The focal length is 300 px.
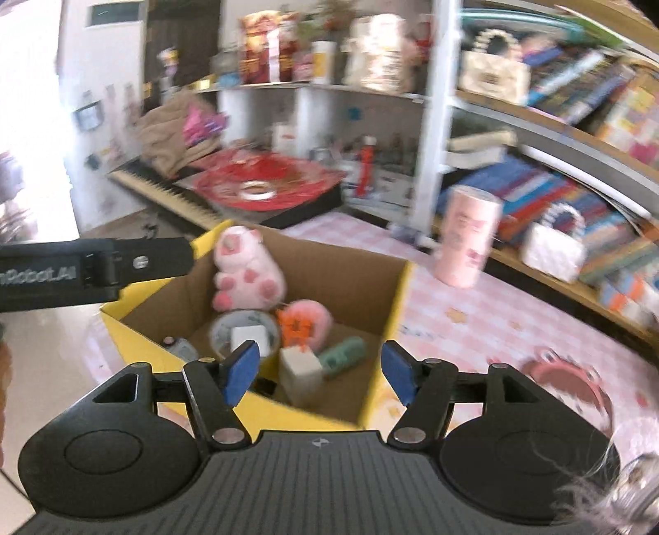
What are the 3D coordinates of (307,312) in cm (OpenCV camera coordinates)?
(-1.1, 4.1, 31.9)

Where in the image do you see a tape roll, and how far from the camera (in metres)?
(243, 321), 0.356 metres

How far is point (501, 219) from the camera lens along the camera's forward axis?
22.86 inches

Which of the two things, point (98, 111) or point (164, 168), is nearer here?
point (164, 168)

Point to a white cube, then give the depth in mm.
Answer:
[300,368], 278 mm

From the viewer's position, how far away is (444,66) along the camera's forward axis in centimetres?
45.2

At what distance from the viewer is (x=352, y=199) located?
0.805 meters

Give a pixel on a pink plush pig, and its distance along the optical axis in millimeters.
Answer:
(247, 271), 348 millimeters

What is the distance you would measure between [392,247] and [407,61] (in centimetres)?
42.0

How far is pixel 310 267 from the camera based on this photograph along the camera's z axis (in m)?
0.382

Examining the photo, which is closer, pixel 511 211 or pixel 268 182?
pixel 511 211

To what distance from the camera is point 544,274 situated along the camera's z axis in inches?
19.48

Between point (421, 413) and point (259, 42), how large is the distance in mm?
961

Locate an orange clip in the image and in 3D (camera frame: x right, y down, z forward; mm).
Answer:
[304,319], at (-13, 47, 311)

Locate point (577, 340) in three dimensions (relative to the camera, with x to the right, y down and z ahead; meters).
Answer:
(0.467, 0.121, 0.396)

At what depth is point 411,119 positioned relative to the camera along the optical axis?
2.685ft

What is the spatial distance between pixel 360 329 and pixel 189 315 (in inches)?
8.79

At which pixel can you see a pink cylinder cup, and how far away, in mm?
(469, 234), 456 mm

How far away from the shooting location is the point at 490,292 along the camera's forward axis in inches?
19.91

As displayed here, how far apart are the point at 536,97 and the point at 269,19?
0.720 metres

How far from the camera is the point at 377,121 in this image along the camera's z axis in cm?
89.7

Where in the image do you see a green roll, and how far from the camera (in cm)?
[344, 354], 34.8 cm

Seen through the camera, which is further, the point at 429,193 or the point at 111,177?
the point at 111,177
